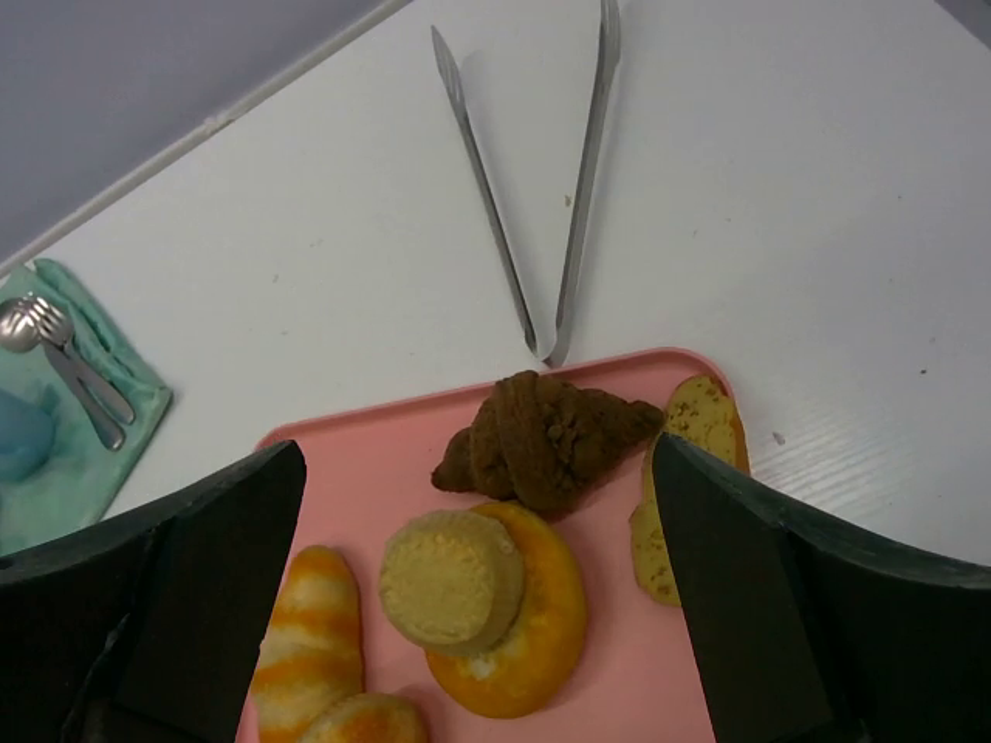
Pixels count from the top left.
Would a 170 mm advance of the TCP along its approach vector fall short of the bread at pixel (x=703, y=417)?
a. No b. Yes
a. No
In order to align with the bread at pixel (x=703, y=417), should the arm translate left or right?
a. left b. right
b. right
